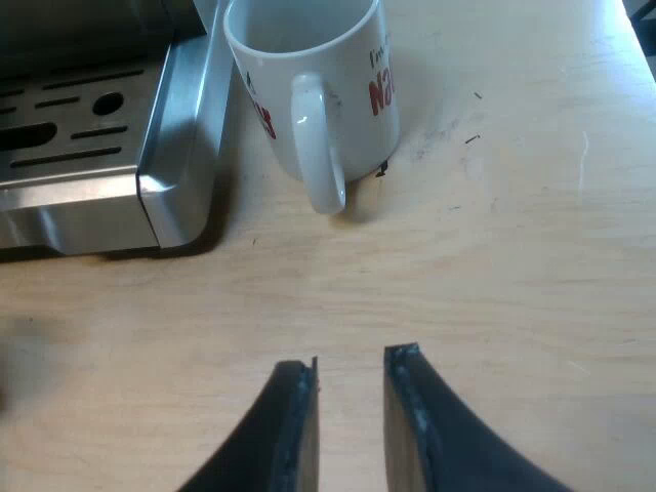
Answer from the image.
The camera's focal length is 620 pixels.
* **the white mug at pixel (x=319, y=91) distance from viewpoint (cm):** 29.6
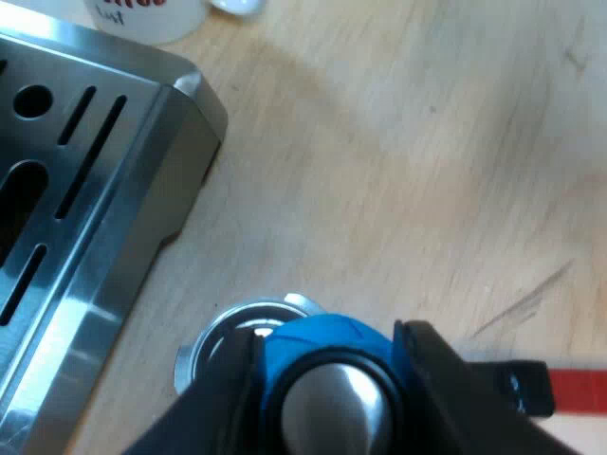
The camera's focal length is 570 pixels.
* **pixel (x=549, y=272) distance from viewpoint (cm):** 30.2
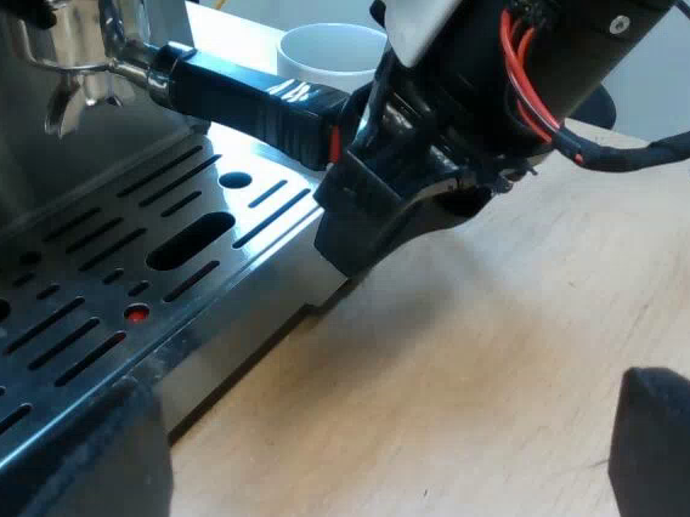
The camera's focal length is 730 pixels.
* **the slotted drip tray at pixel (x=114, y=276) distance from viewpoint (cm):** 35.6
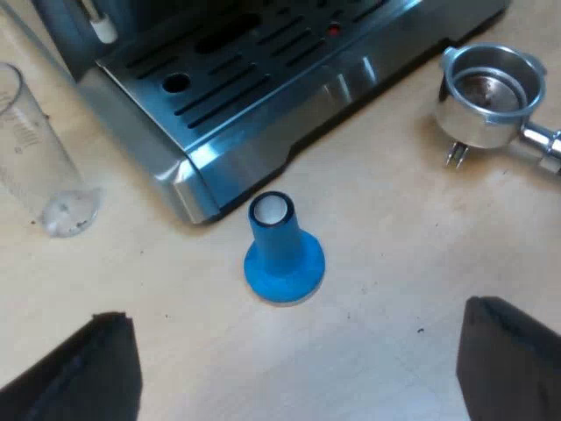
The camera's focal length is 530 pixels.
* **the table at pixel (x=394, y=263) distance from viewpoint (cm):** 33.3
